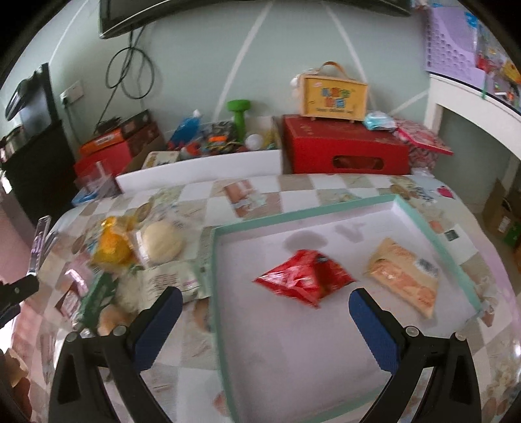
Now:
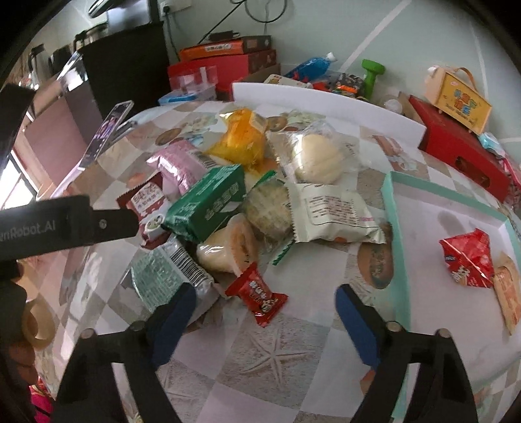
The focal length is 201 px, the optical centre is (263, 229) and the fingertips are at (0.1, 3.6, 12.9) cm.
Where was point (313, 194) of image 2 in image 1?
[149, 277]
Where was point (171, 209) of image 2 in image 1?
[79, 309]
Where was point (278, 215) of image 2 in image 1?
[132, 298]
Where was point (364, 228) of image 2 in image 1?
[187, 291]
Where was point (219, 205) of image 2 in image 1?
[98, 302]
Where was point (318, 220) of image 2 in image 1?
[151, 296]
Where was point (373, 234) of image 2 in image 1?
[198, 292]
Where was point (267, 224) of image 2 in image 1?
[128, 305]
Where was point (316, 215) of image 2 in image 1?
[150, 292]
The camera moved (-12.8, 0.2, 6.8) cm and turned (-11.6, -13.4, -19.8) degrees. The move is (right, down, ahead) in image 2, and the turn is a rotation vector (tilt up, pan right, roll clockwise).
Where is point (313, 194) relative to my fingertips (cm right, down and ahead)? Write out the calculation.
In image 1: (149, 277)
Lens distortion: too large to triangulate
Depth ≈ 16.4 cm
Right of the camera = (x - centre x) × depth / focal length = (313 - 263) × 16.4 / 201 = 4.1 cm
Down from the camera = (y - centre y) × depth / focal length = (194 - 229) × 16.4 / 201 = -2.9 cm
From the fingertips = (right, down, depth) - fingertips = (4.1, -2.9, 16.4) - (0.1, 3.6, 12.9) = (4.0, -6.5, 3.5) cm
Is that point where the fingertips would close? no
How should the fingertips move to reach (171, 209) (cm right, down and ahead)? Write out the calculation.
In image 1: (79, 309)
Lens distortion: too large to triangulate
Depth ≈ 14.5 cm
Right of the camera ≈ -7.2 cm
Down from the camera ≈ -1.6 cm
From the fingertips = (right, down, depth) - fingertips = (-7.2, -1.6, 14.5) - (0.1, 3.6, 12.9) = (-7.3, -5.2, 1.6) cm
Is that point where the fingertips would close? no
